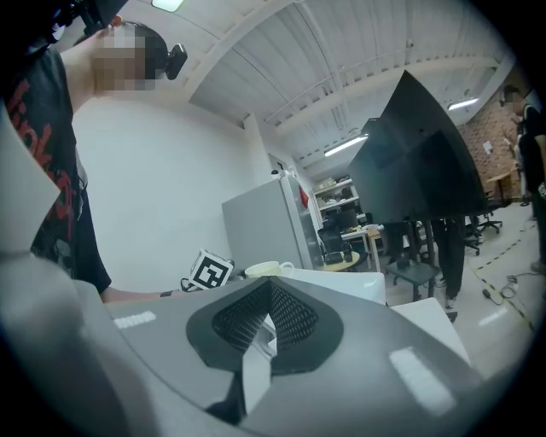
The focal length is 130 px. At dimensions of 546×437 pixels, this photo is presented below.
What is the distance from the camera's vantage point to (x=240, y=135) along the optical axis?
62.64 inches

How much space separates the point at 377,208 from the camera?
1009 mm

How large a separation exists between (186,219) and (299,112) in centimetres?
220.2

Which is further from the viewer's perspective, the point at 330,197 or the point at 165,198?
the point at 330,197

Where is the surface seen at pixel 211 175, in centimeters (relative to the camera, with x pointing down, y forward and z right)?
(-34.4, 106.9, -56.1)

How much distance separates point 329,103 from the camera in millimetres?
1492

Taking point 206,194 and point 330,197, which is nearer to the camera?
point 206,194

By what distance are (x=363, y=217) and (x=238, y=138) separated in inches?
111.62

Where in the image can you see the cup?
(265, 269)

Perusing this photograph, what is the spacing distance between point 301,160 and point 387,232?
280.8 cm

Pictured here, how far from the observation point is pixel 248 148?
1.632 metres

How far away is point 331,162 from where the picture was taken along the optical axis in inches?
128.34

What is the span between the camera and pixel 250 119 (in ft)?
5.378

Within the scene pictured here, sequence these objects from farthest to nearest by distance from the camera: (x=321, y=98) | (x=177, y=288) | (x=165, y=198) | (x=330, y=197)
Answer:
(x=330, y=197) → (x=321, y=98) → (x=165, y=198) → (x=177, y=288)

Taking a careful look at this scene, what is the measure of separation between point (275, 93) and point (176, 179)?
168.6cm

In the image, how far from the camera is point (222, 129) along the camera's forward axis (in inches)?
52.92

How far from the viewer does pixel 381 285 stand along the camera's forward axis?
0.737 ft

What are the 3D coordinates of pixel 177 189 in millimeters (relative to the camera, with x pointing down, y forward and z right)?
(-171, 798, -698)
